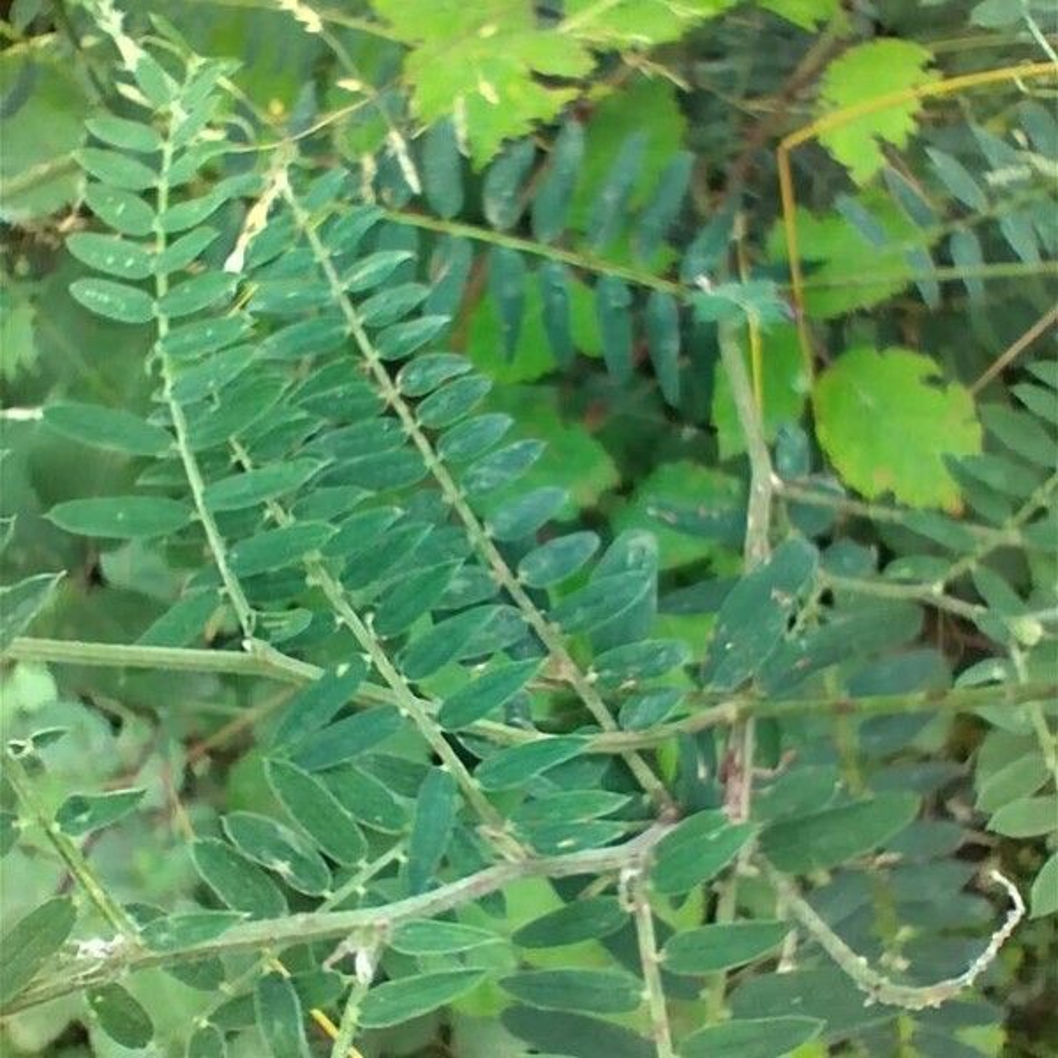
Q1. Tell which is farther away: the green leaflet at column 836, row 833 or the serrated-edged leaf at column 893, row 418.
A1. serrated-edged leaf

Q2. Along whichever side is longest, how long is the green leaflet at column 836, row 833? Use m. Number only.
A2. 0.024

Q3. How wide do my fingers need to spread to hold the green leaflet at column 836, row 833? Use m. Number only.
A3. 0.008

Q4. Before I pick it up, is the serrated-edged leaf at column 893, row 418 wider than 0.02 m?
A4. Yes

Q5. Tell me how long the vine stem at column 468, row 515 is, end to end. Use m. Number only.
A5. 0.116

